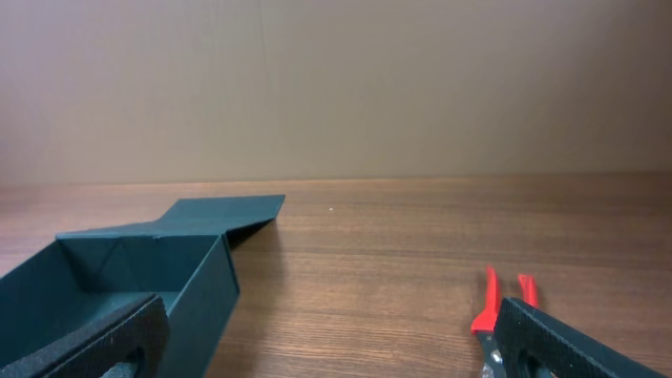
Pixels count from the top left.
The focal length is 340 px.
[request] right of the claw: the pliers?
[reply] yes
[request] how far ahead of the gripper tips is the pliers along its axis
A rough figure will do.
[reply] around 21 cm
